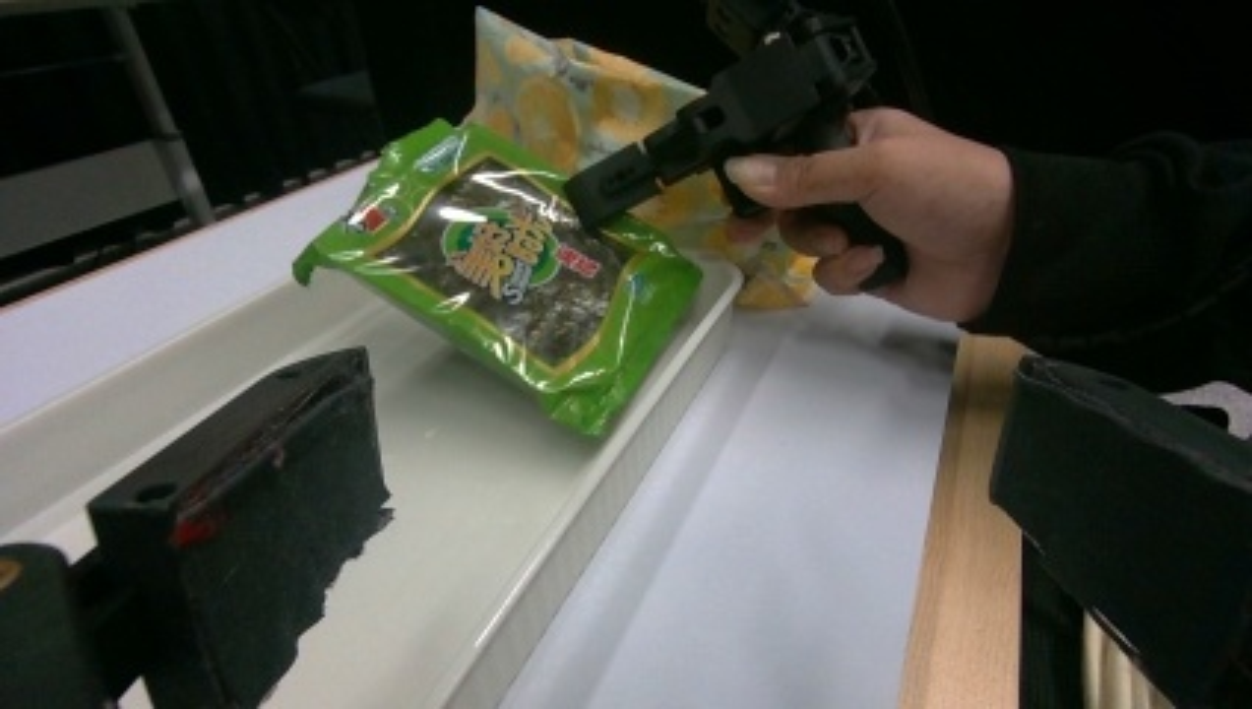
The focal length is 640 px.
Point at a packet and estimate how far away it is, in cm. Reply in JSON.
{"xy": [553, 299], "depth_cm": 26.4}
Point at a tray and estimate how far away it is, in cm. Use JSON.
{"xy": [509, 488], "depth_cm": 24.6}
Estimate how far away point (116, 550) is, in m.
0.057
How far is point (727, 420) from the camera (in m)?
0.277
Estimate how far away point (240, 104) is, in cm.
187.5
